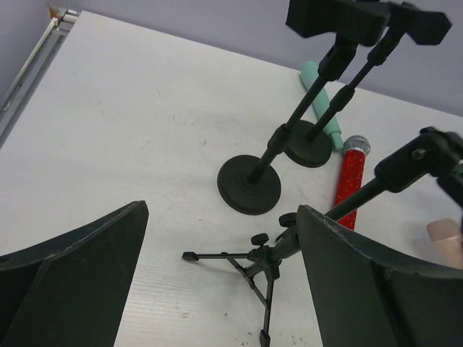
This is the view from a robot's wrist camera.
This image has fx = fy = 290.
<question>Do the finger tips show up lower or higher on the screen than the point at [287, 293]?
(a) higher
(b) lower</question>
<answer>a</answer>
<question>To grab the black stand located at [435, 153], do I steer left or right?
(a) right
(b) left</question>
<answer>a</answer>
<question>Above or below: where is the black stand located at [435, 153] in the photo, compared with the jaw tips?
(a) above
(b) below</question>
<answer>a</answer>
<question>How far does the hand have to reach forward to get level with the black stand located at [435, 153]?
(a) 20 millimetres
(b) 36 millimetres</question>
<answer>a</answer>
